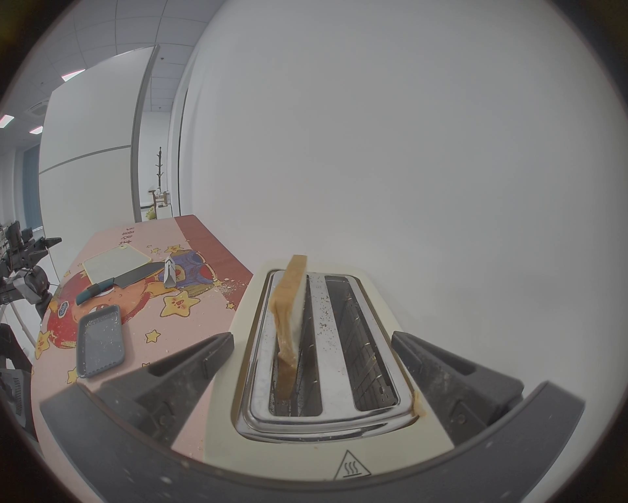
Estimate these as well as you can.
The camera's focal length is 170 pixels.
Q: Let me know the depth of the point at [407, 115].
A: It's about 5.1 in away.
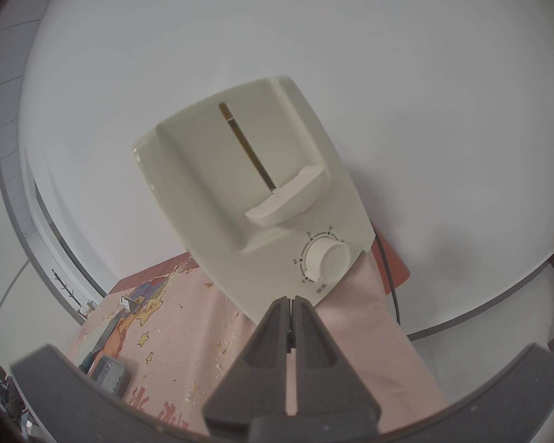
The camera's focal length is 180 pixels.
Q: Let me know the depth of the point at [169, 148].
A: It's about 3.0 in away.
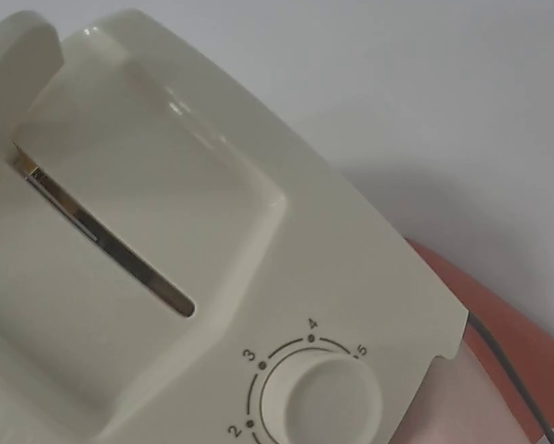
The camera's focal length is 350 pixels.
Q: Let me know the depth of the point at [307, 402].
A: It's about 2.9 in away.
